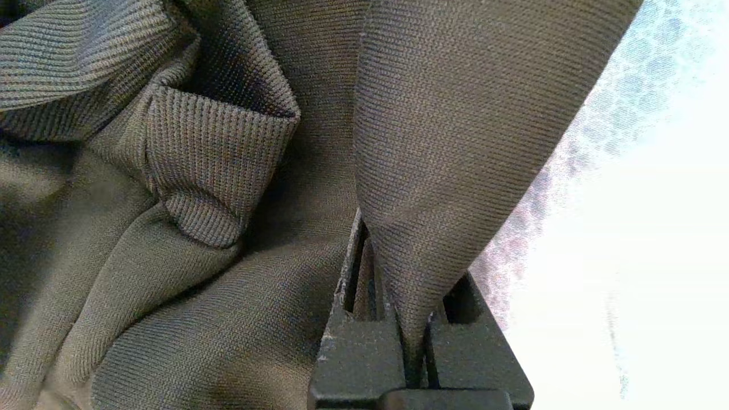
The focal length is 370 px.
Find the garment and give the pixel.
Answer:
(455, 114)

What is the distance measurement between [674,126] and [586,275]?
0.161 feet

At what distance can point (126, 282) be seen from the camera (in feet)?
0.40

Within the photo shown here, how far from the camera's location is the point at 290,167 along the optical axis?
125 millimetres

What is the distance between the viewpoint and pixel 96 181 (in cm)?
12.9

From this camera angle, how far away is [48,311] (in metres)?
0.13

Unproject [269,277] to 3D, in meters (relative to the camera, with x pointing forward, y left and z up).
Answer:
(0.119, 0.032, -0.023)

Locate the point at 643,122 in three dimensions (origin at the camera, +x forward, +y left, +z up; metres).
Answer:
(0.101, -0.077, 0.024)

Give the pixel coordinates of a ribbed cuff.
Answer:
(216, 171)

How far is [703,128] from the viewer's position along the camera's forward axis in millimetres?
98

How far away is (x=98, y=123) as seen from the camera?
11.3 cm

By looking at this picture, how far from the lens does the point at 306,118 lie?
11.8 centimetres

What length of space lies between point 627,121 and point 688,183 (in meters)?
0.02

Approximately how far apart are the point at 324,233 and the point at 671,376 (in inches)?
4.70

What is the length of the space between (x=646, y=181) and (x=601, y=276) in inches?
1.23

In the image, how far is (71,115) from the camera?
0.11m
